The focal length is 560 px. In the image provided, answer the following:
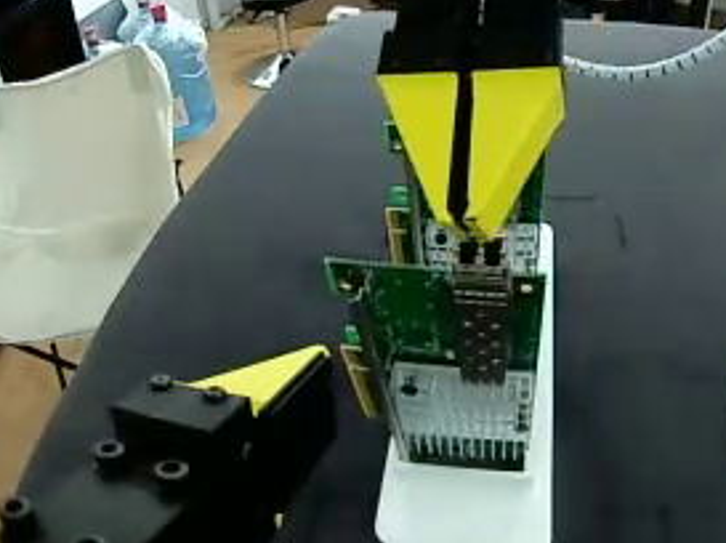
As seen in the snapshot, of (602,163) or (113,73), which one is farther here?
(113,73)

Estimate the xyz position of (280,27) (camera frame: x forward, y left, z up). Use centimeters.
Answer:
(228.7, 40.7, 102.7)

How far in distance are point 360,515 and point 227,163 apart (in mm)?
333

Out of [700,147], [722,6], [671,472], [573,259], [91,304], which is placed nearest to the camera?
[671,472]

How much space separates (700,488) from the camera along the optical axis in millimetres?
229

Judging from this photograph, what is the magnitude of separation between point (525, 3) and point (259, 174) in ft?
1.21

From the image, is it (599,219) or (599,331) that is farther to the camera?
(599,219)

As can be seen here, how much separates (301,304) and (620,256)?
213mm

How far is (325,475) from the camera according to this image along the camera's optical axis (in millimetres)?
277

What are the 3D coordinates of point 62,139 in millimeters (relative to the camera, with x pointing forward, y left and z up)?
(1047, 656, 227)

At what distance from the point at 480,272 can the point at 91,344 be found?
31.3 cm

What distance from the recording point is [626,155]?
419 mm

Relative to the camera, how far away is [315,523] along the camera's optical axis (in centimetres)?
25.9

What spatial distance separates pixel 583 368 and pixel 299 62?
0.48 metres

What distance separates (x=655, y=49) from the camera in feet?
1.79

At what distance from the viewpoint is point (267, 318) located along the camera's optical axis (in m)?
0.36

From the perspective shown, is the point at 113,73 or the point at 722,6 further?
the point at 722,6

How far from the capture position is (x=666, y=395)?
27.1cm

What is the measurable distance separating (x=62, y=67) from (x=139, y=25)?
0.54m

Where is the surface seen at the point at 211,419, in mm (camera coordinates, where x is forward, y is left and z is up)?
(79, 23, -22)

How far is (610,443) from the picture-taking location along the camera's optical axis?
0.26 metres

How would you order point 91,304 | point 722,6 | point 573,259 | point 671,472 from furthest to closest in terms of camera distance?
1. point 722,6
2. point 91,304
3. point 573,259
4. point 671,472

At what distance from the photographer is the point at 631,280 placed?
0.33 metres
